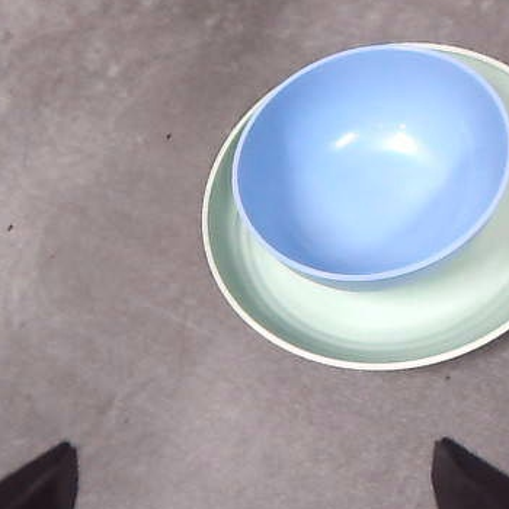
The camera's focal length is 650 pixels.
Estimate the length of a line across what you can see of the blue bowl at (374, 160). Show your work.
Actual size ≈ 13.5 cm
Edges: (265, 243), (483, 80)
Size in pixels = sqrt((483 - 265)^2 + (243 - 80)^2) = 272 px
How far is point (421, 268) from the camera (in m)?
0.305
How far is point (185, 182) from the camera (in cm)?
41.9
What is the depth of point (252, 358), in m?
0.360
